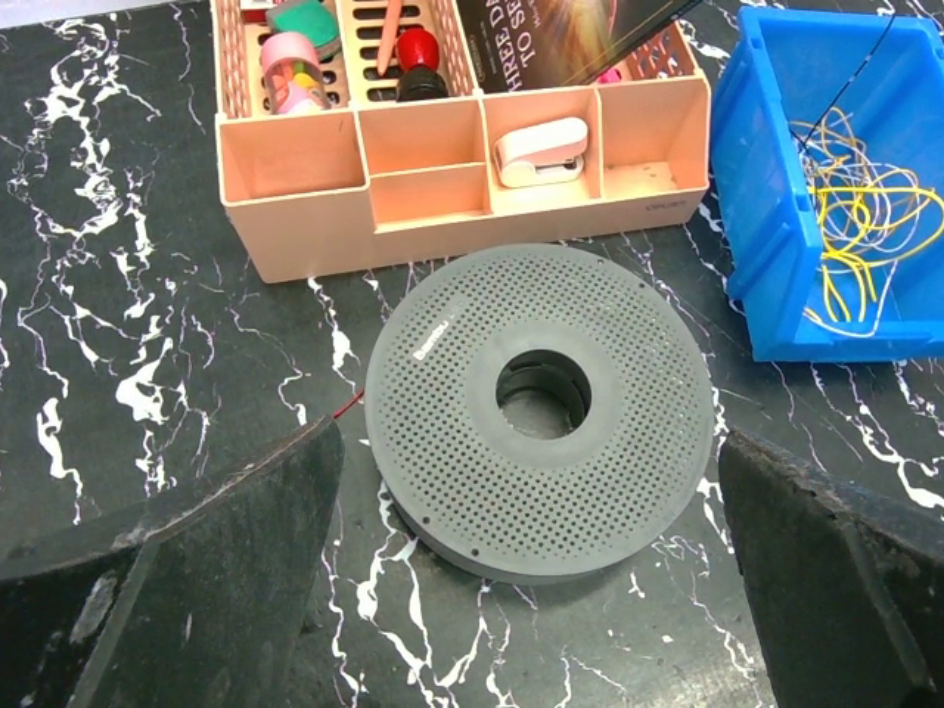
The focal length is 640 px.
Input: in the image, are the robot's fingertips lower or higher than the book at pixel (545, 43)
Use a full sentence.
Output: In the image, the robot's fingertips appear lower than the book at pixel (545, 43).
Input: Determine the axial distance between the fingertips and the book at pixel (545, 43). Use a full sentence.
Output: Depth-wise, along the approach, the book at pixel (545, 43) lies in front of the fingers by 37.2 centimetres.
